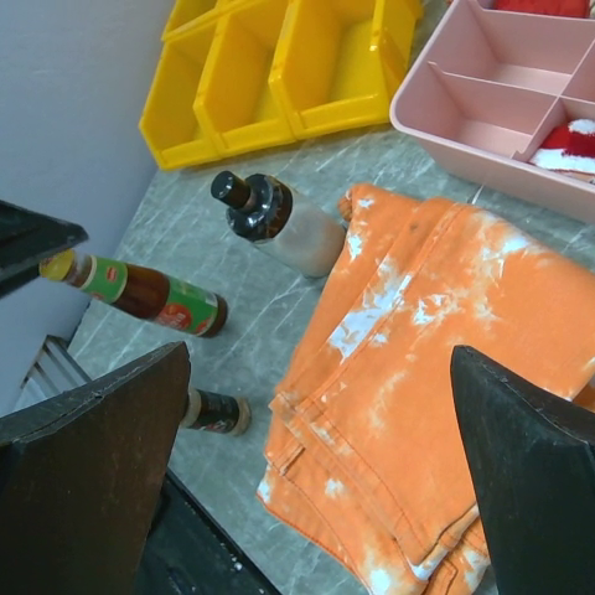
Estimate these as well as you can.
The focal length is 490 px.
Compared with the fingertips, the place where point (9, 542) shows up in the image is lower.
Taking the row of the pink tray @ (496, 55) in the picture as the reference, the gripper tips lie below it.
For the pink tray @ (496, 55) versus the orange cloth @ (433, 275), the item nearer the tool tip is the orange cloth.
